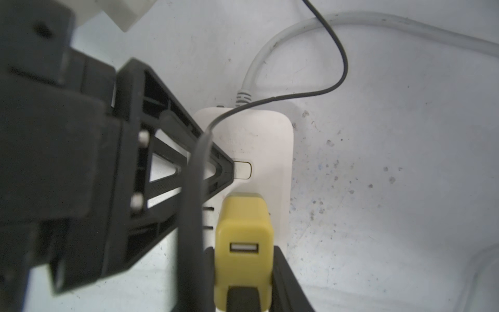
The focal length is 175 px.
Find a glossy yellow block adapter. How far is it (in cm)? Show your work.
Position in the image: (244, 224)
Edges: (215, 251), (273, 252)
Apparent size = √((273 − 215)² + (252 − 251)²) = 58 px
Actual size ≈ 2.4 cm
Distance from the camera = focal length × actual size / apparent size = 175 × 2.4 / 58 = 7.2 cm
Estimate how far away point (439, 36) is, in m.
0.14
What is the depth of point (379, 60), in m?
0.15
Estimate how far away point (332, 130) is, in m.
0.15
